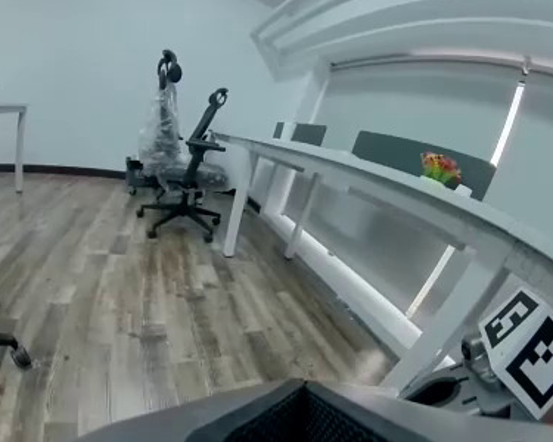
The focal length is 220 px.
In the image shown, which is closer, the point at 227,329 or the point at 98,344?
the point at 98,344

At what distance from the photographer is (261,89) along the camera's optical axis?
2753mm

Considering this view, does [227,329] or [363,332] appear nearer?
[227,329]

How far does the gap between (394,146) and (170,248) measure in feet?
4.596

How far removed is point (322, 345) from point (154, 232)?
1.237 metres

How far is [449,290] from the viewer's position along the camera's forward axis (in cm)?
95.6

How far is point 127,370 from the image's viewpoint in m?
0.534

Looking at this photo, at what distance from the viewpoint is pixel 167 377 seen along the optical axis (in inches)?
21.92

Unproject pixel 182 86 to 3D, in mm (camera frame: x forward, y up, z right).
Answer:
(2379, 1545, -1059)

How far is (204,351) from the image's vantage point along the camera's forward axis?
70.0 cm

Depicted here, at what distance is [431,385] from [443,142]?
1.436m

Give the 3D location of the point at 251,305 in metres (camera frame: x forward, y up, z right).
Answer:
(1.034, -0.409, -0.129)

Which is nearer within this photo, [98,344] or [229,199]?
[98,344]

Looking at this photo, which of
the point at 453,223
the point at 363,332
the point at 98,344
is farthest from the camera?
the point at 363,332

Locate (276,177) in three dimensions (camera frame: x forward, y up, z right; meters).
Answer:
(2.450, 0.470, -0.003)

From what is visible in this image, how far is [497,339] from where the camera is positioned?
0.354 feet

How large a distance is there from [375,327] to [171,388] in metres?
1.059

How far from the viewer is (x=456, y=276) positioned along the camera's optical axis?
94.0 cm

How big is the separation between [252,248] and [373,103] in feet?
4.875

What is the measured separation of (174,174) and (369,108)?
151.5 centimetres

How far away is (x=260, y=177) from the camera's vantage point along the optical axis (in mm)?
2778

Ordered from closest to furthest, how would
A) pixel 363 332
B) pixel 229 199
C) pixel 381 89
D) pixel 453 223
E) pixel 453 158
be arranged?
pixel 453 223, pixel 453 158, pixel 363 332, pixel 381 89, pixel 229 199

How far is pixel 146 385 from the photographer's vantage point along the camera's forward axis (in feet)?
1.670
